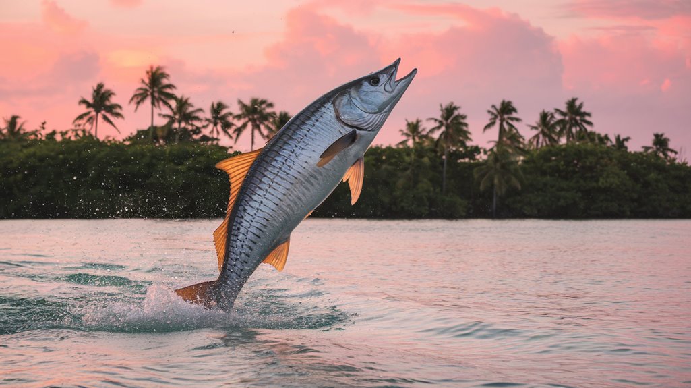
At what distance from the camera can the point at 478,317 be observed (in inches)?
433

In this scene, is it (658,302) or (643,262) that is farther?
(643,262)

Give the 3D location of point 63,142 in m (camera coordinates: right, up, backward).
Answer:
(-25.58, 4.64, -71.44)

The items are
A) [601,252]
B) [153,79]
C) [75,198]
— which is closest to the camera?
[601,252]

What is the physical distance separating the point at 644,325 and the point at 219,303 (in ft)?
20.3

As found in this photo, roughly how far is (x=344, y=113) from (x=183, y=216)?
212ft

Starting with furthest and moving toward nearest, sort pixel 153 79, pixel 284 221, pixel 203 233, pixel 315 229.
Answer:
pixel 153 79 → pixel 315 229 → pixel 203 233 → pixel 284 221

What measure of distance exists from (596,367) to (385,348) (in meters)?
2.13

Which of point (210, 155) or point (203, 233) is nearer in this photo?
point (203, 233)

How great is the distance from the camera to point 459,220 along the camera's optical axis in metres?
77.0

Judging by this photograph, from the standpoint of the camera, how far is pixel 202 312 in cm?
850

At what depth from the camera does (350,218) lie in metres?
79.3

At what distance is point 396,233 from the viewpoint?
4469cm

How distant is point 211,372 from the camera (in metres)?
6.80

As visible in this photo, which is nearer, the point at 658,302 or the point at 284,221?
the point at 284,221

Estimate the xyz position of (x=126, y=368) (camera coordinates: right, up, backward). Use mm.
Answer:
(-1901, -1515, -6844)

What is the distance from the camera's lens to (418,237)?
131 ft

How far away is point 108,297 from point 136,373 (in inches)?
245

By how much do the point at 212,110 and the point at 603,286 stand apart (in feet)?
219

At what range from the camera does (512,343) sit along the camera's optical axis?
897cm

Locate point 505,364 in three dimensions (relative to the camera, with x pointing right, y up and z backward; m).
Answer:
(1.57, -1.66, -7.71)

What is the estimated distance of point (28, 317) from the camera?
31.8ft

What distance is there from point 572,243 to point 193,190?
40.2 m
